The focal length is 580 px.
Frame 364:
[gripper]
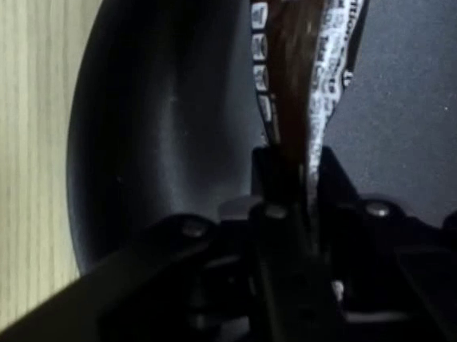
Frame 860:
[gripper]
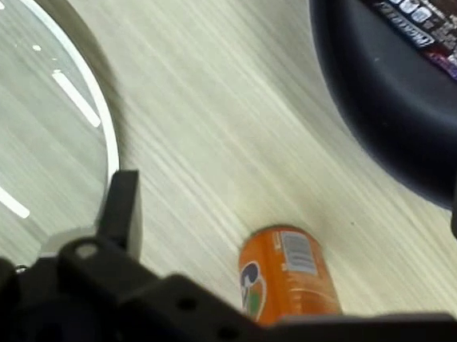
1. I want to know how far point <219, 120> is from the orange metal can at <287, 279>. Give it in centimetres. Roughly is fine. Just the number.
10
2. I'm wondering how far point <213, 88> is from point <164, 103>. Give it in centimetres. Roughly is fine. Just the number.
3
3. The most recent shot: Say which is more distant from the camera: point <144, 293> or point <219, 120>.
point <219, 120>
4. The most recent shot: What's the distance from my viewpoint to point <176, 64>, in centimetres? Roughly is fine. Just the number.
33
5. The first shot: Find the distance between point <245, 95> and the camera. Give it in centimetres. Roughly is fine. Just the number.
22
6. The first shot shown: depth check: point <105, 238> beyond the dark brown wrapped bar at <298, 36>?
Yes.
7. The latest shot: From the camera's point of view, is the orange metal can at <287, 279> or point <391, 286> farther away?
point <391, 286>
